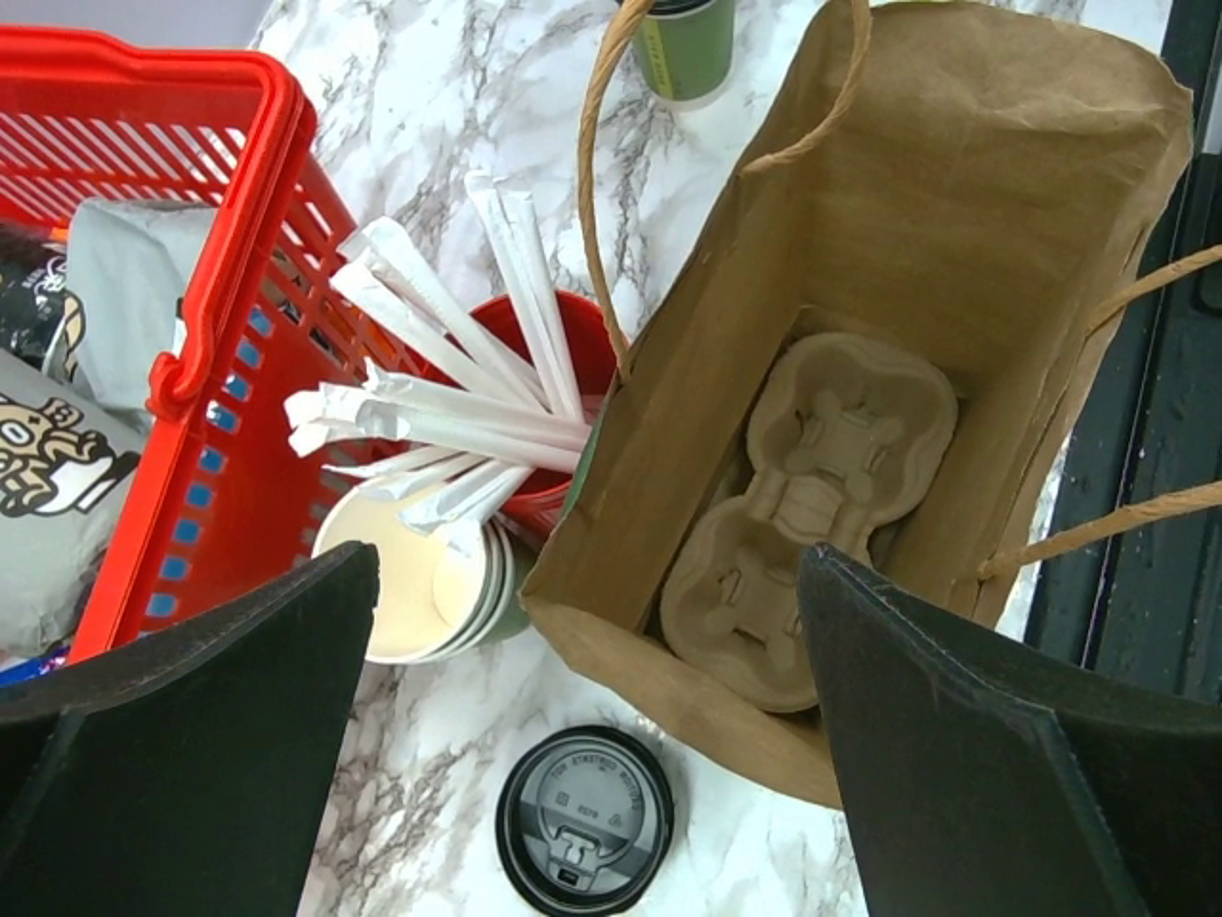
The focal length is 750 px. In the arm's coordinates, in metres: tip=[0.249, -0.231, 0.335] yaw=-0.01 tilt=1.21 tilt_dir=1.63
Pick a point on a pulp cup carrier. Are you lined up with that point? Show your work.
Pulp cup carrier: at (812, 488)
Going straight down, the gripper lands at: (702, 660)
Gap right in the image ≈ 0.064 m
Gap up in the image ≈ 0.093 m
Image right, in the arm's axes = (cos(yaw), sin(yaw)) = (cos(-0.01), sin(-0.01)) = (1.000, -0.010)
Image up, in the arm's axes = (-sin(yaw), cos(yaw)) = (0.010, 1.000)
Move = gap right * image right + gap up * image up = 0.064 * (1.000, -0.010) + 0.093 * (0.010, 1.000) = (0.065, 0.092) m
Target = tip + move = (0.249, -0.231) + (0.065, 0.092) = (0.314, -0.139) m
Length of the move = sqrt(0.065^2 + 0.092^2) = 0.113 m
Lined up (within 0.02 m)? 0.113 >= 0.02, so no
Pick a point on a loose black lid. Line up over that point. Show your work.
Loose black lid: at (585, 818)
Going straight down, the gripper lands at: (702, 660)
Gap right in the image ≈ -0.068 m
Gap up in the image ≈ -0.082 m
Image right, in the arm's axes = (cos(yaw), sin(yaw)) = (cos(-0.01), sin(-0.01)) = (1.000, -0.010)
Image up, in the arm's axes = (-sin(yaw), cos(yaw)) = (0.010, 1.000)
Move = gap right * image right + gap up * image up = -0.068 * (1.000, -0.010) + (-0.082) * (0.010, 1.000) = (-0.069, -0.081) m
Target = tip + move = (0.249, -0.231) + (-0.069, -0.081) = (0.180, -0.312) m
Length of the move = sqrt((-0.069)^2 + (-0.081)^2) = 0.106 m
Lined up already (within 0.02 m)? 0.106 >= 0.02, so no
